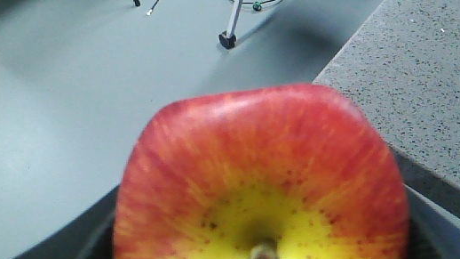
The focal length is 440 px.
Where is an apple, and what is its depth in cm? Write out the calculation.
Position in the image: (261, 168)
Edge pixels: (116, 205), (407, 205)
Span in the image = 407 - 116 = 291 px
True span ≈ 6.0 cm
Distance = focal length × true span / span in the image = 440 × 6.0 / 291 = 9.1 cm
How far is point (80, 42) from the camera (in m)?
1.517
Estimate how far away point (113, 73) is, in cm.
144.6
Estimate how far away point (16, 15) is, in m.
1.582
